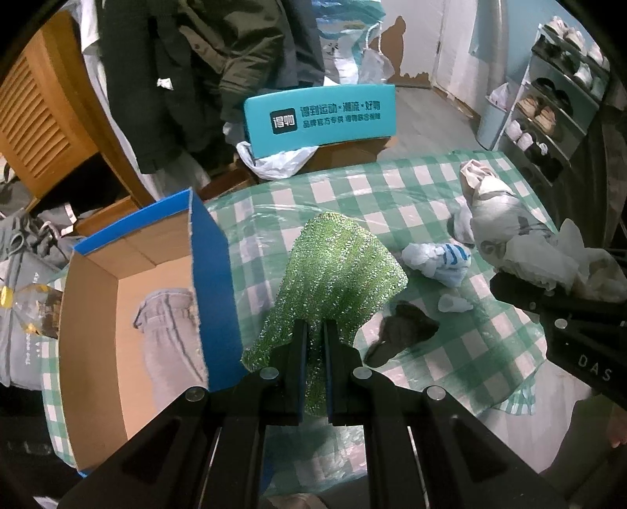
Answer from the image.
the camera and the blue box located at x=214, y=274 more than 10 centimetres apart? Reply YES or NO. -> YES
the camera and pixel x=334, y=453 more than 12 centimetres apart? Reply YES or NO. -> YES
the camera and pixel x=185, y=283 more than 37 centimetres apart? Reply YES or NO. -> NO
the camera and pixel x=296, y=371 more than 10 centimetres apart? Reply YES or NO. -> NO
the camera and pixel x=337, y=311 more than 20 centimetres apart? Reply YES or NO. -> NO
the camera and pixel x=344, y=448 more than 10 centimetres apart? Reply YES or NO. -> YES
